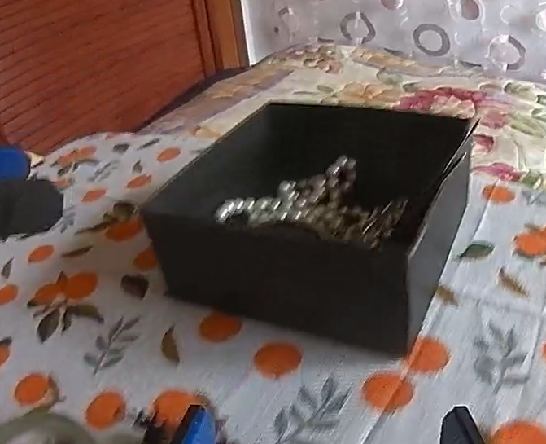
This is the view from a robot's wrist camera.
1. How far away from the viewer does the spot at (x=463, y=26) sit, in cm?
around 184.8 centimetres
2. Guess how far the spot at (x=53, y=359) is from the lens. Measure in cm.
around 23.4 centimetres
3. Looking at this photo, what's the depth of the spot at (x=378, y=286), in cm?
around 17.9 centimetres
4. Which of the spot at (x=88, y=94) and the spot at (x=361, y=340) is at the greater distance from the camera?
the spot at (x=88, y=94)
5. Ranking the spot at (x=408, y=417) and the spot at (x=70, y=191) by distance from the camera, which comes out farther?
the spot at (x=70, y=191)
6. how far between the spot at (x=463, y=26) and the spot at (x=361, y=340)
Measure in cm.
around 199.6 centimetres
